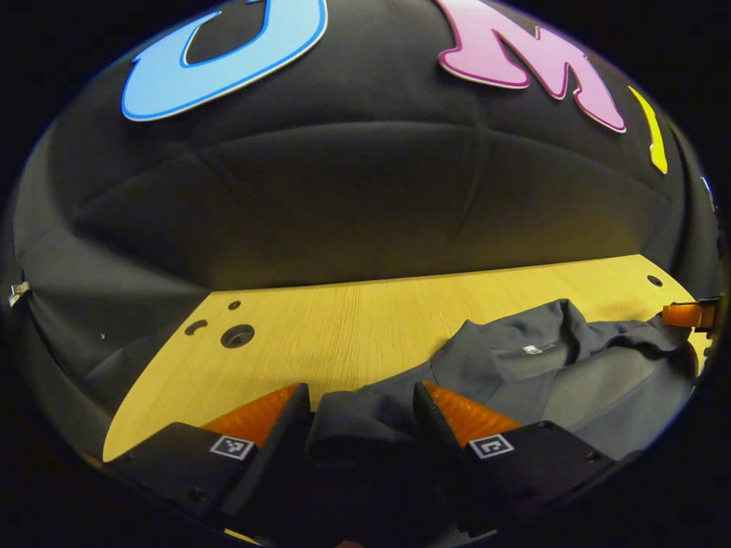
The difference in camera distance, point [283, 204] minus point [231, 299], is -0.12 m.
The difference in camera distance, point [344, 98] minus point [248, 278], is -0.18 m.
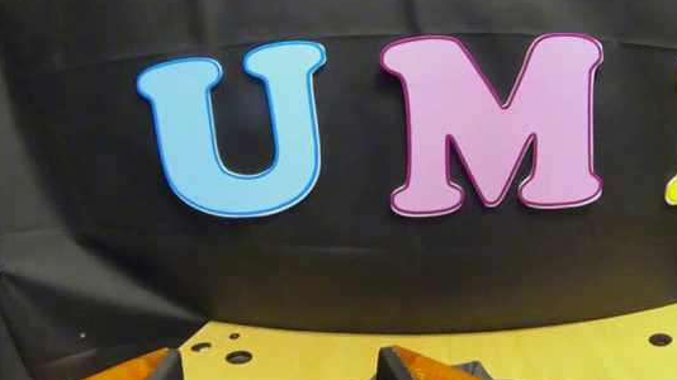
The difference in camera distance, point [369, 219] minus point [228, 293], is -0.12 m.
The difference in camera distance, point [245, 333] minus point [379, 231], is 0.14 m.
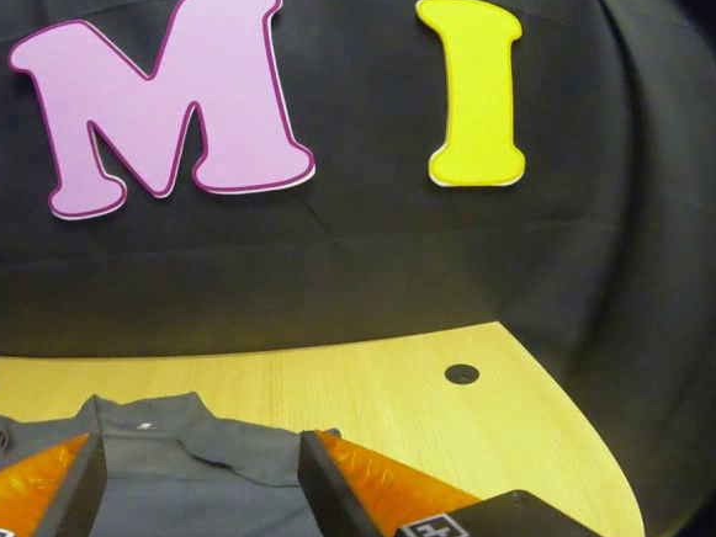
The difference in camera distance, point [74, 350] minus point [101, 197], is 0.15 m.
